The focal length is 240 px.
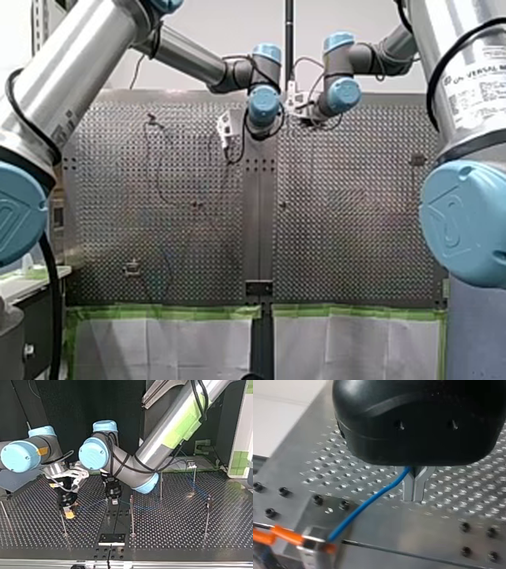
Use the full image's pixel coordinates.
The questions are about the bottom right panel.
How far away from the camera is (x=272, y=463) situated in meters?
0.318

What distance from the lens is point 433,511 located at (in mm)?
286

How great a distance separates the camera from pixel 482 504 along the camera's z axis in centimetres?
29.9

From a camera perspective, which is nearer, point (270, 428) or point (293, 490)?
point (293, 490)

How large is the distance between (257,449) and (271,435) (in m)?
0.125

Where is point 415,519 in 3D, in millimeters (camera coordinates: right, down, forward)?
(42, 53, 277)

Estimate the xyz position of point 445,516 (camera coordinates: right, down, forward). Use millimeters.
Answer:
(79, 51, 283)

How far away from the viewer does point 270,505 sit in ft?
0.904

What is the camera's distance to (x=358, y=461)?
33.3cm

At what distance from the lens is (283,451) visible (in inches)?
13.14

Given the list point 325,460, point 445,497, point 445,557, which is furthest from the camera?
point 325,460

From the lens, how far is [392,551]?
249 mm

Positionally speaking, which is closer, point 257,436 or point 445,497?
point 445,497

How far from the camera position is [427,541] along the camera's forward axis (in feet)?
0.850

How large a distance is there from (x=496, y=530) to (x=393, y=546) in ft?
0.408

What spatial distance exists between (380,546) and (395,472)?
110 millimetres

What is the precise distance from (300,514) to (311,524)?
0.066 feet
